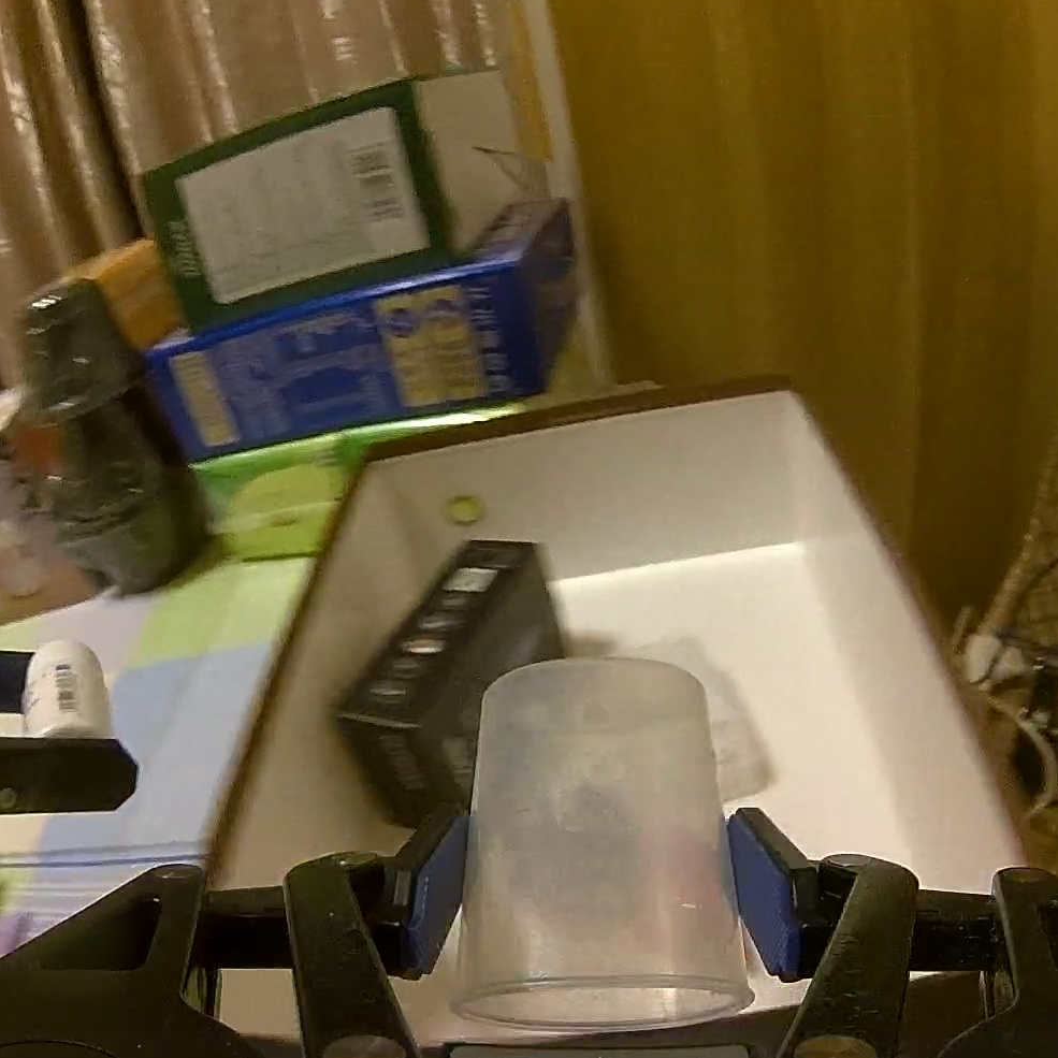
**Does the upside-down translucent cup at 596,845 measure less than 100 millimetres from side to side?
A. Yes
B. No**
A

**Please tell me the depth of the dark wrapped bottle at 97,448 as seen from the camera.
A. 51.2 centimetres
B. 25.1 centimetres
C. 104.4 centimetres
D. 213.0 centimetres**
A

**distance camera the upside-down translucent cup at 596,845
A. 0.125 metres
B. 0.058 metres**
A

